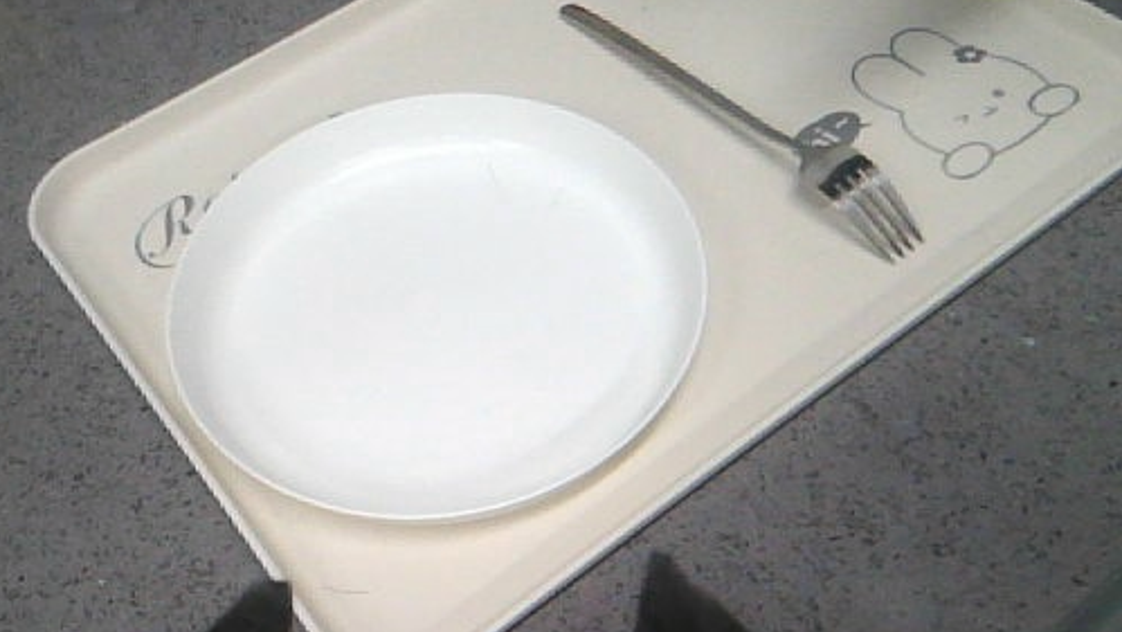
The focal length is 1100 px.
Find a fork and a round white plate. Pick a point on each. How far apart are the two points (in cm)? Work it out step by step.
Fork: at (839, 174), depth ≈ 38.6 cm
Round white plate: at (439, 304), depth ≈ 38.8 cm
Offset across the image ≈ 14.7 cm
Depth offset = 38.8 − 38.6 = 0.2 cm
Distance = √(offset across the image² + depth offset²) = √(14.7² + 0.2²) = 14.7 cm
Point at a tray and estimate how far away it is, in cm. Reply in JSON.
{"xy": [949, 34], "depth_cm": 44.1}
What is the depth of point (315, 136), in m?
0.421
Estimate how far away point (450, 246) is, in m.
0.403
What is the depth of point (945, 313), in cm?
37.0
